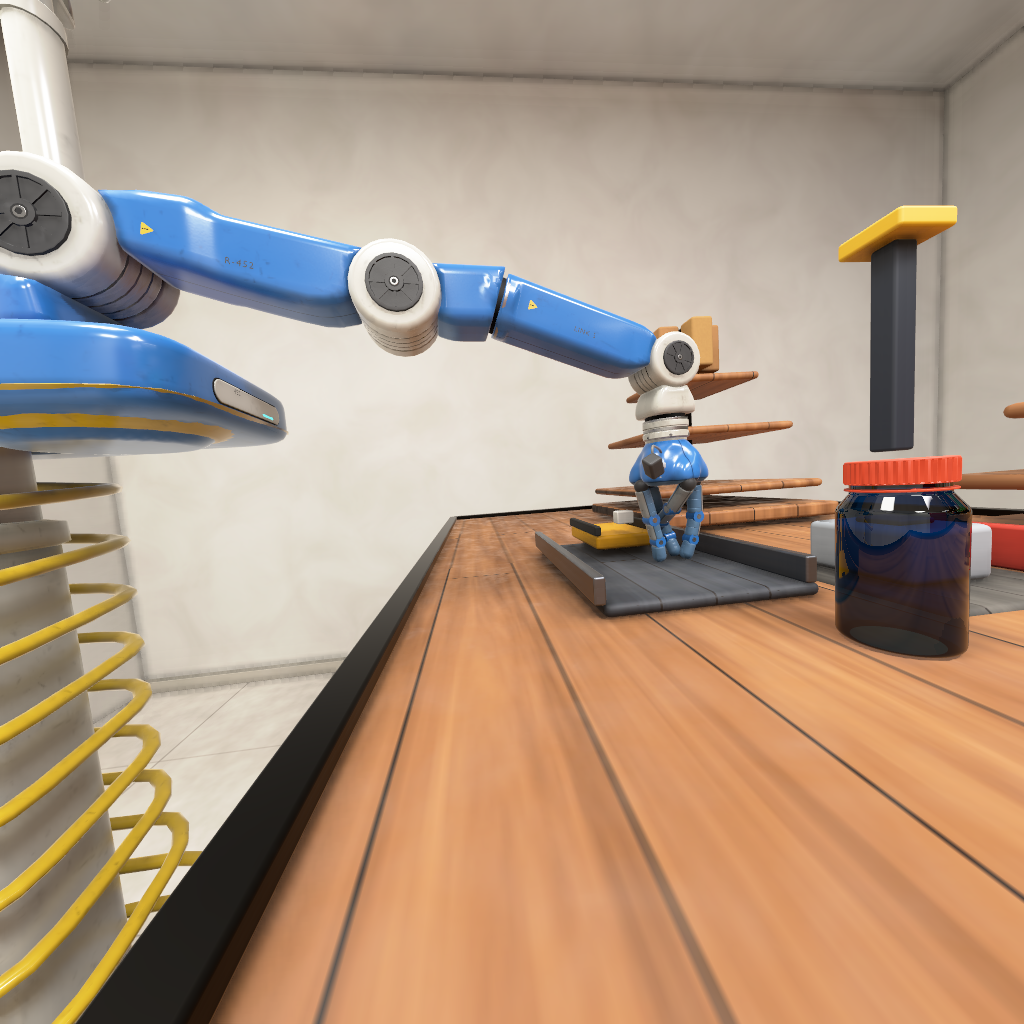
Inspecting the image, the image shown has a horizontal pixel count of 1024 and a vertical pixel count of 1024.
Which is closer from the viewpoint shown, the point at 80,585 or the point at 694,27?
the point at 80,585

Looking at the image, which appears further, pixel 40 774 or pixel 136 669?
pixel 136 669

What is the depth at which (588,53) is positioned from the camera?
1.80m

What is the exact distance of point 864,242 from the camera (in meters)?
0.41

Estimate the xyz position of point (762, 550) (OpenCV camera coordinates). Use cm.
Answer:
(30.5, 4.7, 44.9)

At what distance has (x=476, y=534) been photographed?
3.530ft

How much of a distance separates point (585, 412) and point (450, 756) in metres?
2.02

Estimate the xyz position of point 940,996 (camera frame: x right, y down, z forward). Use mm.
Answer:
(115, 130, 99)

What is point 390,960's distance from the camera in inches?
4.52

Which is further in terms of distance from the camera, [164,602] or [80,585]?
[164,602]

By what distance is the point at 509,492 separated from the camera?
203.7 cm

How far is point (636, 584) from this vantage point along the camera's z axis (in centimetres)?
43.3

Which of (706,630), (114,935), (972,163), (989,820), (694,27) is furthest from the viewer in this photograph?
(972,163)

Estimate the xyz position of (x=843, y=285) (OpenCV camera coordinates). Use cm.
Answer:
(193.2, -132.0, 214.7)

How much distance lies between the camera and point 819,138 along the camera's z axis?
206.7 cm

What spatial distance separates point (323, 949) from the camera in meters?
0.12

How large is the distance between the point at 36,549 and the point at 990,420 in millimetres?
3617

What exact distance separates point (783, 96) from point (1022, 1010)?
11.102ft

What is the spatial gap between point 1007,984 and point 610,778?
0.12 m

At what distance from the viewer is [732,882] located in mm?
129

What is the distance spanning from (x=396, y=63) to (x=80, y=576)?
282.0 centimetres

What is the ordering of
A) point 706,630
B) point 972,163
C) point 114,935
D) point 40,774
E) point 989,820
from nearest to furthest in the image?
point 989,820, point 706,630, point 40,774, point 114,935, point 972,163

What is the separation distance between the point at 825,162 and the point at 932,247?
0.84 m
